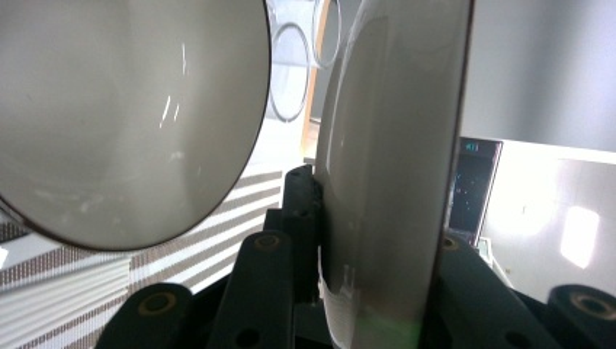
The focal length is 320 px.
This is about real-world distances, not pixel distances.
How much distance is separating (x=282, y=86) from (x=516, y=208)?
4267mm

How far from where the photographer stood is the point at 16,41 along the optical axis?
0.431 feet

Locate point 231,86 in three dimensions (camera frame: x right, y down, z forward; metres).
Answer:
(-0.038, -0.044, 0.158)

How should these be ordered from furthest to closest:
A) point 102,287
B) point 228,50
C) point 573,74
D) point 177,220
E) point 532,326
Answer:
1. point 573,74
2. point 102,287
3. point 228,50
4. point 177,220
5. point 532,326

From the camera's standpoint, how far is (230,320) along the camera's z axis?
0.05 meters

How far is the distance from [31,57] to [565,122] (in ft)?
6.00

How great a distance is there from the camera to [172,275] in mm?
280

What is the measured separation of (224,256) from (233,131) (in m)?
0.23

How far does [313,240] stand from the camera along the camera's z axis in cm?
8.4

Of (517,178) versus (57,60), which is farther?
(517,178)

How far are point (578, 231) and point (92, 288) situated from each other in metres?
4.41

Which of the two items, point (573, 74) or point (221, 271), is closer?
point (221, 271)

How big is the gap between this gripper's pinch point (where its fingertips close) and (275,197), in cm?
33.8

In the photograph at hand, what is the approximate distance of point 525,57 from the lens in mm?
1388

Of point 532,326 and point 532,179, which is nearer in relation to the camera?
point 532,326

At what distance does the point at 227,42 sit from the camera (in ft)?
0.50

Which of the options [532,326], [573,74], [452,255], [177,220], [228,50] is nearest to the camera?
[532,326]

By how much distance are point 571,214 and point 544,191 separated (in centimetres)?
35.0

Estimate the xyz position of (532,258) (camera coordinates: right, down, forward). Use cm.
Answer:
(267.1, 99.7, 371.6)

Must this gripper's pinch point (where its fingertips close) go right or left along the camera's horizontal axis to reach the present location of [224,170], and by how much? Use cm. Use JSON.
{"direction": "left", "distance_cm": 4.8}

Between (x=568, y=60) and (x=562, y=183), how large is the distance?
9.386ft

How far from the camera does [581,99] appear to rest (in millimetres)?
1358

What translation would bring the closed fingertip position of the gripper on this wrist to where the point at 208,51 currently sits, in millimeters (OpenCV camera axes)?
(-58, -68, 45)

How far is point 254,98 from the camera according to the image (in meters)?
0.15

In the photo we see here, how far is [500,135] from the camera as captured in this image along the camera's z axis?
1540 millimetres

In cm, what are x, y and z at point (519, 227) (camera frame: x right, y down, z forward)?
(256.2, 64.7, 378.8)

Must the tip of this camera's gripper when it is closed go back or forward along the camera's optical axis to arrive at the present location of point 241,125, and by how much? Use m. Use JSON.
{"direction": "forward", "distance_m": 0.044}
